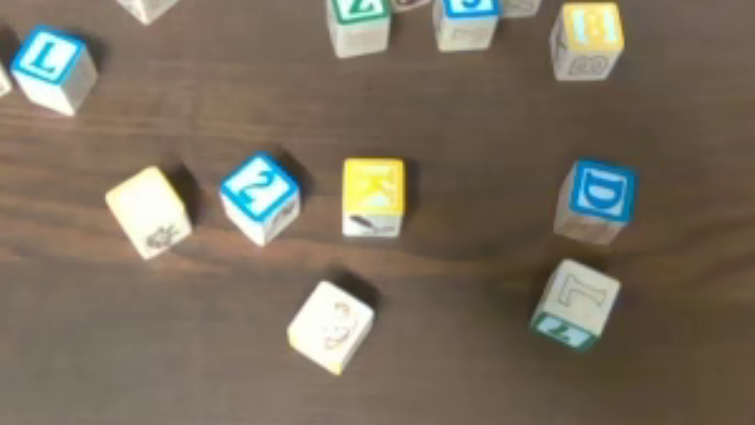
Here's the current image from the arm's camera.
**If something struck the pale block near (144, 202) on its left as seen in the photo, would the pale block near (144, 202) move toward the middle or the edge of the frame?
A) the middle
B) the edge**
A) the middle

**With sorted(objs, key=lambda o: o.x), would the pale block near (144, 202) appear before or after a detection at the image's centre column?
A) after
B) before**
B) before

